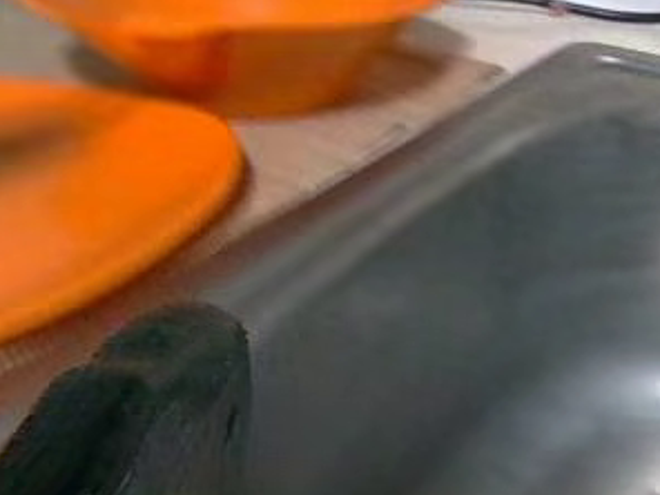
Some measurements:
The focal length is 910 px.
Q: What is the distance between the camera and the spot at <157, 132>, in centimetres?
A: 37.0 cm
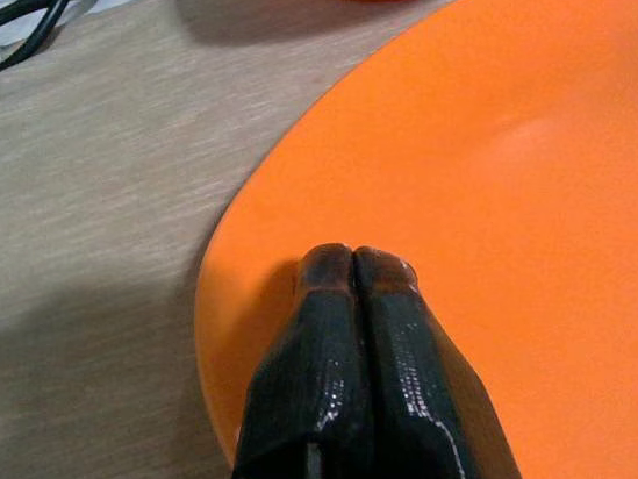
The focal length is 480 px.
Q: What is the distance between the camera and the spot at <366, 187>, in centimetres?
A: 13.3 cm
